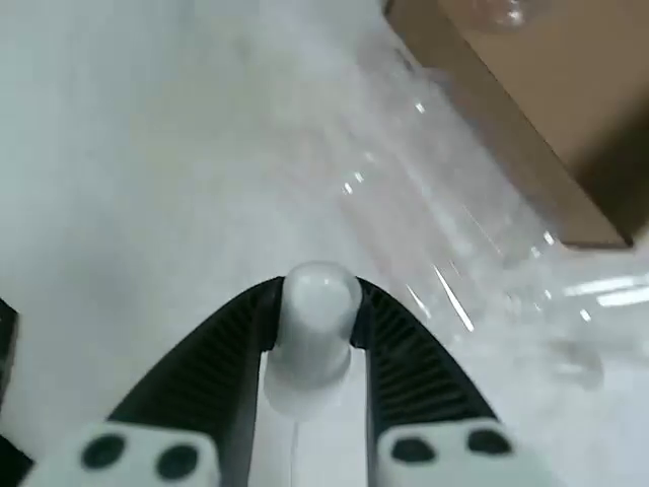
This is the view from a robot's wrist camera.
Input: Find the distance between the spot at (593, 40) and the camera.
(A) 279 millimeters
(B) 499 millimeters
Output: A
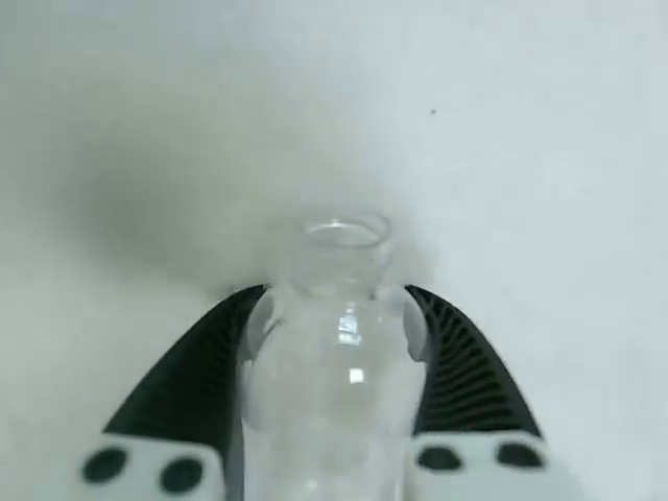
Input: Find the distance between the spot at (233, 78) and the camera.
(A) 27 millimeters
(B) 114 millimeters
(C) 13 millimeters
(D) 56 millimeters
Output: B
